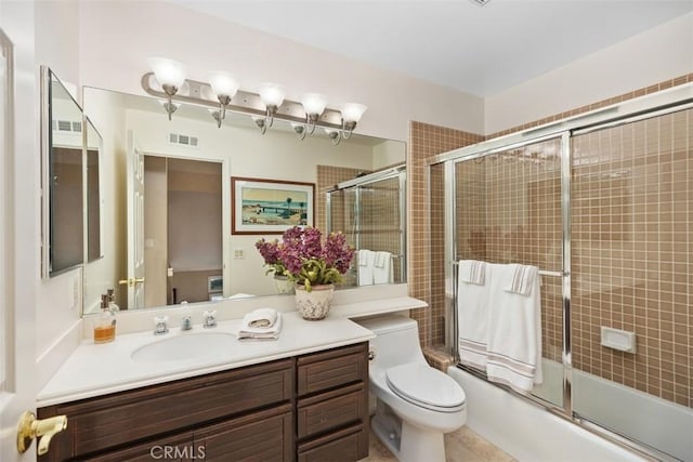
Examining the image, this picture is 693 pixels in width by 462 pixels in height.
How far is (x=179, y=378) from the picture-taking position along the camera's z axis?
1112 millimetres

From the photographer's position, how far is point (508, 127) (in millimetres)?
2602

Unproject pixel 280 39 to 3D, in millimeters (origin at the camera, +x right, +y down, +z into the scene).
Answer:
(-408, -1192, 1901)

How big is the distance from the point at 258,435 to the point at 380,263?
1333 mm

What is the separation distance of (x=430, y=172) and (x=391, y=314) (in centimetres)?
114

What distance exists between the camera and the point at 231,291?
1.76 metres

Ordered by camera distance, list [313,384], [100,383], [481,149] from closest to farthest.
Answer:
[100,383] → [313,384] → [481,149]

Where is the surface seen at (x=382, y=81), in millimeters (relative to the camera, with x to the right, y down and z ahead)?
(268, -1106, 2262)

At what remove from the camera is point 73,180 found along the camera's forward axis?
118 cm

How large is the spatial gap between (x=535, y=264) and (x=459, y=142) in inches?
47.5

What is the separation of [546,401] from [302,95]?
7.57ft

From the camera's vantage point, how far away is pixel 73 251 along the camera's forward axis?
1.16m

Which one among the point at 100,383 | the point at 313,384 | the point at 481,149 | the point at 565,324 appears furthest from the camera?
the point at 481,149

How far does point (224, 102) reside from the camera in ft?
5.43

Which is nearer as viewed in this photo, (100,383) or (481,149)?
(100,383)

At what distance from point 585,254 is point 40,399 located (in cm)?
282

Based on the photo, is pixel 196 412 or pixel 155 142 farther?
pixel 155 142

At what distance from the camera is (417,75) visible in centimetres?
237

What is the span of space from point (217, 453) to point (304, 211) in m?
1.29

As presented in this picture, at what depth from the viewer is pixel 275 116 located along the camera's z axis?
6.12 ft

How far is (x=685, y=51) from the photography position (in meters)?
1.68

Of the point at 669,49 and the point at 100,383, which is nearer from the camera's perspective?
the point at 100,383

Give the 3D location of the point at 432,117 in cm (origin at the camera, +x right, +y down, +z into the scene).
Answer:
(70, -93, 250)
